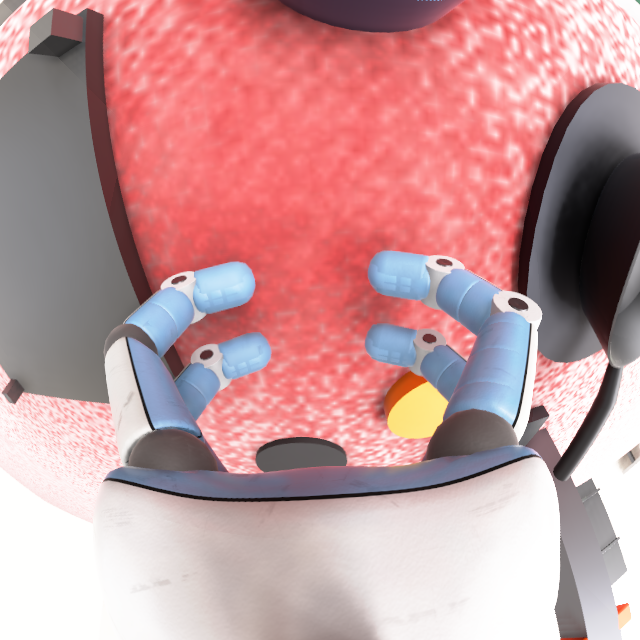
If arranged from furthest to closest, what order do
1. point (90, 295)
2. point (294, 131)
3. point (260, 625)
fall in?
point (90, 295) > point (294, 131) > point (260, 625)

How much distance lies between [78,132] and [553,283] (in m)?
0.262

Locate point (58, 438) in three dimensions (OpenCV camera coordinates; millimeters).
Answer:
(-375, 170, 251)

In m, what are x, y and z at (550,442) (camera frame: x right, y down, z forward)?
(0.292, 0.155, 0.246)

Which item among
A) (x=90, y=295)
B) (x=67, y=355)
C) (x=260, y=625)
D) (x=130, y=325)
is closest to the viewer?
(x=260, y=625)

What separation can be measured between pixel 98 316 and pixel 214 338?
0.072 m

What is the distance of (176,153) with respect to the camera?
0.096 meters

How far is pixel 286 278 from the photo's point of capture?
0.135m

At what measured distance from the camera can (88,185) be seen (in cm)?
8.4

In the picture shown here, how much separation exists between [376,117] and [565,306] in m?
0.169

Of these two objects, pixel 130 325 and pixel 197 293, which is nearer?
pixel 130 325

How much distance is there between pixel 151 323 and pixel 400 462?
0.897 ft

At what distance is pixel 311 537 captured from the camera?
0.025 m

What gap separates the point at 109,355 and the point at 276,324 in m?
0.095

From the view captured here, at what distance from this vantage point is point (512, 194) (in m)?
0.110

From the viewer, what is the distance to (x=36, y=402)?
20.3 cm

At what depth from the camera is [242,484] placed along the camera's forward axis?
0.035 metres

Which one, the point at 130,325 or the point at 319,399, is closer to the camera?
the point at 130,325

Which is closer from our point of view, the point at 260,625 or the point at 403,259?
the point at 260,625

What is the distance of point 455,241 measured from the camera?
0.414 feet

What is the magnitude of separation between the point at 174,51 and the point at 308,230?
0.351 feet

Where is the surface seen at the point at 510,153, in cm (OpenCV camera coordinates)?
(9.3, -8.2, 9.8)

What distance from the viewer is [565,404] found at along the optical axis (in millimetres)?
240
